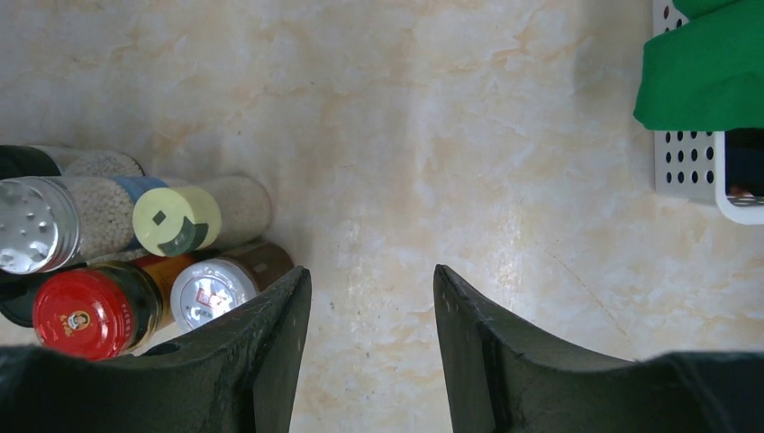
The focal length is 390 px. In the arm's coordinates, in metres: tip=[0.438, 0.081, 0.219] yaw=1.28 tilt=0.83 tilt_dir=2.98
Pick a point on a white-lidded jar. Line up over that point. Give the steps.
White-lidded jar: at (65, 214)
Spot straight below the gripper: (406, 232)
Gap right in the picture ≈ -0.193 m
Gap up in the picture ≈ 0.020 m
Picture right, in the arm's axes = (cos(yaw), sin(yaw)) = (cos(1.28), sin(1.28)) = (0.287, 0.958)
Picture up, in the arm's axes = (-sin(yaw), cos(yaw)) = (-0.958, 0.287)
Move = gap right × picture right + gap up × picture up = -0.193 × (0.287, 0.958) + 0.020 × (-0.958, 0.287) = (-0.075, -0.179) m
New position = tip + move = (0.438, 0.081) + (-0.075, -0.179) = (0.363, -0.098) m
Length of the move = √((-0.075)² + (-0.179)²) = 0.194 m
Lined up before moving (within 0.02 m)? 0.194 ≥ 0.02, so no
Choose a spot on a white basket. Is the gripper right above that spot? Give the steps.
White basket: at (691, 166)
Spot straight below the gripper: (406, 232)
Gap right in the picture ≈ 0.197 m
Gap up in the picture ≈ 0.053 m
Picture right, in the arm's axes = (cos(yaw), sin(yaw)) = (cos(1.28), sin(1.28)) = (0.287, 0.958)
Picture up, in the arm's axes = (-sin(yaw), cos(yaw)) = (-0.958, 0.287)
Move = gap right × picture right + gap up × picture up = 0.197 × (0.287, 0.958) + 0.053 × (-0.958, 0.287) = (0.006, 0.204) m
New position = tip + move = (0.438, 0.081) + (0.006, 0.204) = (0.444, 0.285) m
Length of the move = √(0.006² + 0.204²) = 0.204 m
Lined up (within 0.02 m)? 0.204 ≥ 0.02, so no
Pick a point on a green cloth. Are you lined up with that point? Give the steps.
Green cloth: at (701, 89)
Spot straight below the gripper: (406, 232)
Gap right in the picture ≈ 0.174 m
Gap up in the picture ≈ 0.093 m
Picture right, in the arm's axes = (cos(yaw), sin(yaw)) = (cos(1.28), sin(1.28)) = (0.287, 0.958)
Picture up, in the arm's axes = (-sin(yaw), cos(yaw)) = (-0.958, 0.287)
Move = gap right × picture right + gap up × picture up = 0.174 × (0.287, 0.958) + 0.093 × (-0.958, 0.287) = (-0.039, 0.193) m
New position = tip + move = (0.438, 0.081) + (-0.039, 0.193) = (0.399, 0.274) m
Length of the move = √((-0.039)² + 0.193²) = 0.197 m
Lined up (within 0.02 m)? 0.197 ≥ 0.02, so no
